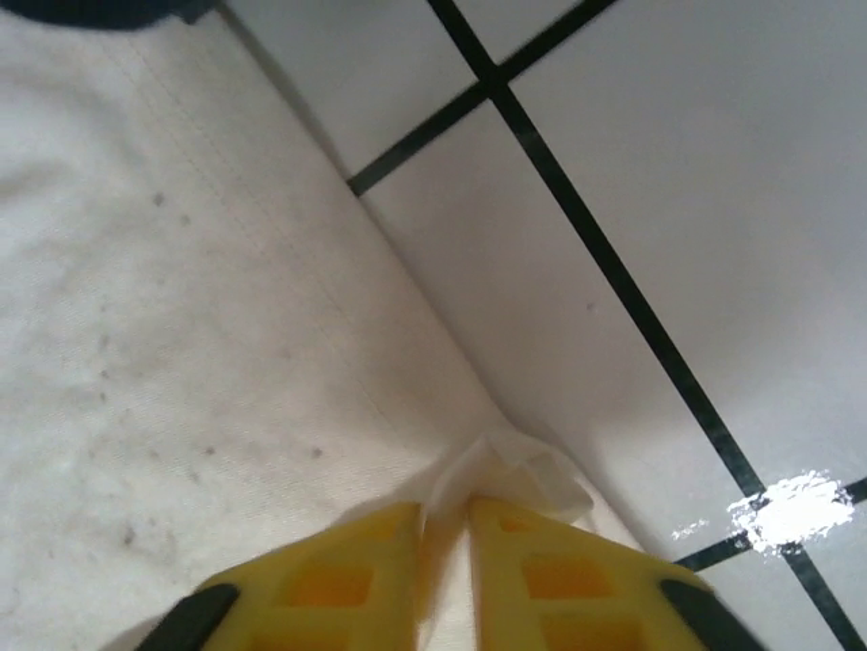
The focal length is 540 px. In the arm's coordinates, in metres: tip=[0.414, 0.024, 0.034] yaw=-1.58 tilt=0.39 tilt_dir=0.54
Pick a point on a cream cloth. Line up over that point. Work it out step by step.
Cream cloth: at (522, 467)
Spot straight below the gripper: (454, 505)
Offset right in the image ~ 0.013 m
Offset up in the image ~ 0.005 m
Image right, in the arm's axes = (cos(yaw), sin(yaw)) = (cos(-1.58), sin(-1.58)) = (-0.009, -1.000)
Image up, in the arm's axes = (-sin(yaw), cos(yaw)) = (1.000, -0.009)
Move = offset right * image right + offset up * image up = 0.013 * (-0.009, -1.000) + 0.005 * (1.000, -0.009) = (0.005, -0.013) m
New position = tip + move = (0.414, 0.024) + (0.005, -0.013) = (0.419, 0.011) m
Distance to move = sqrt(0.005**2 + (-0.013)**2) = 0.014 m
Already lined up (within 0.02 m)? 0.014 < 0.02, so yes
